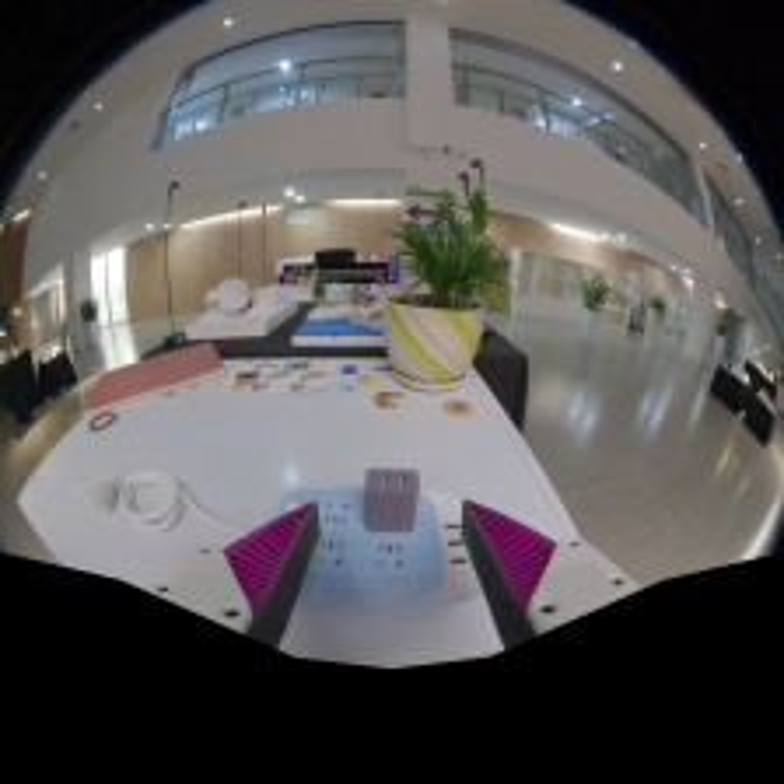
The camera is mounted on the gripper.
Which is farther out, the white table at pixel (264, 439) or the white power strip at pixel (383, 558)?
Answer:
The white table.
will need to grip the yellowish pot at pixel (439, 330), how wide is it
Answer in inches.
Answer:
Roughly 6.0 in.
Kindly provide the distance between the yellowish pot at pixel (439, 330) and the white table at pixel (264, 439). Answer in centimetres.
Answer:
Roughly 30.1 cm.
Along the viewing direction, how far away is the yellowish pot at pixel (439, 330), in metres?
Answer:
Roughly 0.461 m.
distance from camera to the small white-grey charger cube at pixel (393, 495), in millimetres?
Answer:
Roughly 208 mm.
